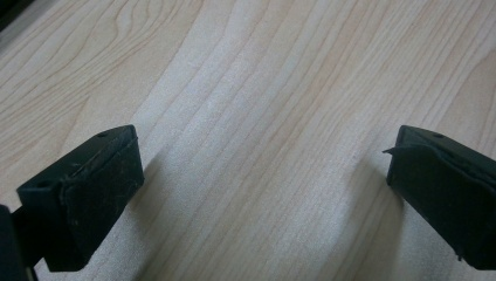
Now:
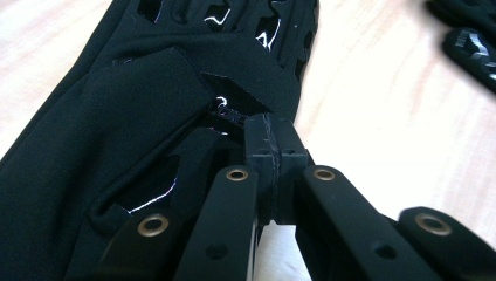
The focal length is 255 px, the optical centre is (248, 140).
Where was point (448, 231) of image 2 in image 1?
on the gripper
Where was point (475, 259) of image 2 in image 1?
on the gripper
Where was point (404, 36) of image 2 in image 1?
out of view
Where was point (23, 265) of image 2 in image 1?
out of view
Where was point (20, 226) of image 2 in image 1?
out of view
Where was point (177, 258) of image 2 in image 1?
on the gripper
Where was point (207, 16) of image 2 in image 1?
out of view
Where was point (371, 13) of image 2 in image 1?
out of view
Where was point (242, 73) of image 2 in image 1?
out of view
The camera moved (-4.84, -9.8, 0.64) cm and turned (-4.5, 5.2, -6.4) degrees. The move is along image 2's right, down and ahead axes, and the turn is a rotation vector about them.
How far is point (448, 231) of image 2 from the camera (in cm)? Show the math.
Match in image 1: it moves with the camera, so can't triangulate
Depth by eye: about 5.6 cm
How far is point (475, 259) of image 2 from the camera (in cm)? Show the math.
Match in image 1: it moves with the camera, so can't triangulate
Depth by eye: about 4.9 cm
